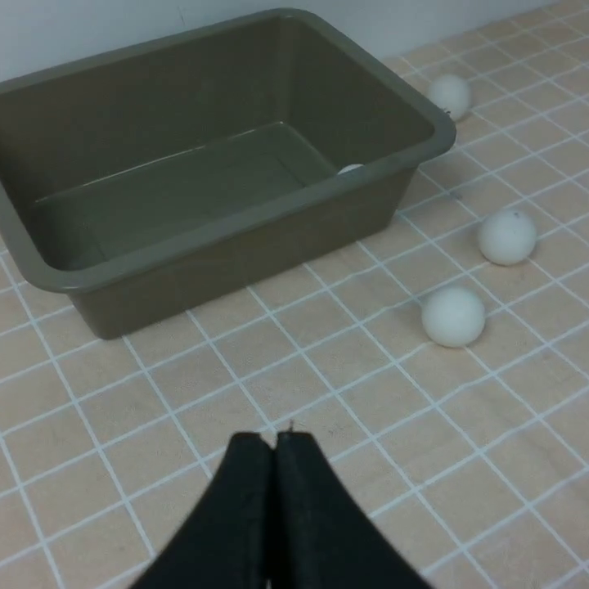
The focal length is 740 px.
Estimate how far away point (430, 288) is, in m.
0.542
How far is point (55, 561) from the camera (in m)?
0.398
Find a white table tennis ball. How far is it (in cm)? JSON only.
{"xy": [451, 312], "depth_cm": 47.8}
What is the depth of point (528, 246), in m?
0.536
